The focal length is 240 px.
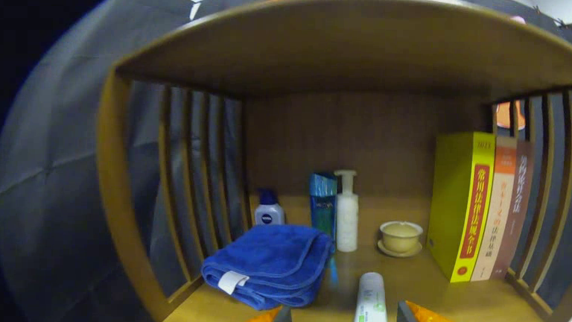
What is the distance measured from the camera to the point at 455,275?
30.4cm

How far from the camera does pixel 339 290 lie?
355mm

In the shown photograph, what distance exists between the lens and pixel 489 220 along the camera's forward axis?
27.9 centimetres

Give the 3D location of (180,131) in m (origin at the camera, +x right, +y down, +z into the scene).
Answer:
(-0.212, -0.075, 0.441)

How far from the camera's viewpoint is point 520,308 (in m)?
0.163

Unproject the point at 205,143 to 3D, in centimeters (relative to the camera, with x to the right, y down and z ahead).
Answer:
(-17.1, -4.8, 48.8)

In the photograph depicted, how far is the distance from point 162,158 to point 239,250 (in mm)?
238

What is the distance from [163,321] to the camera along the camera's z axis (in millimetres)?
276

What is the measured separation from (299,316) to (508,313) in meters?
0.356

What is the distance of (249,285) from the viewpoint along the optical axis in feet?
1.018

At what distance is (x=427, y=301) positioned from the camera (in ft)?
0.893

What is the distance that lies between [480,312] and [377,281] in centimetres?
19.8

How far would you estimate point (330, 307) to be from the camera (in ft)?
1.022

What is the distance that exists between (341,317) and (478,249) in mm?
278
